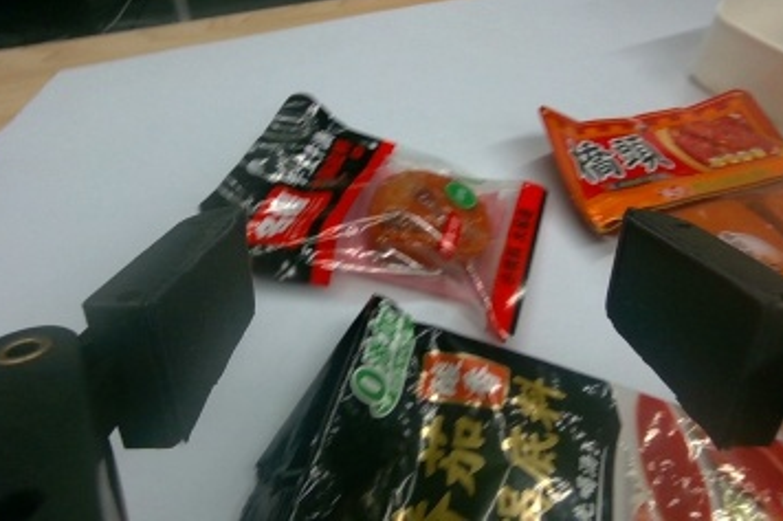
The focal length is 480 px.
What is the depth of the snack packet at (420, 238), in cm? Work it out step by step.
Actual size: about 15.0 cm
Endpoints: (236, 167), (524, 278)
Size in the image = sqrt((524 - 236)^2 + (278 - 167)^2) = 309 px
Distance from the camera = focal length * actual size / size in the image = 480 * 15.0 / 309 = 23.3 cm
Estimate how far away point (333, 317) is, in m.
0.20
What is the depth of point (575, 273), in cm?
23.5
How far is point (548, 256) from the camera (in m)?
0.24
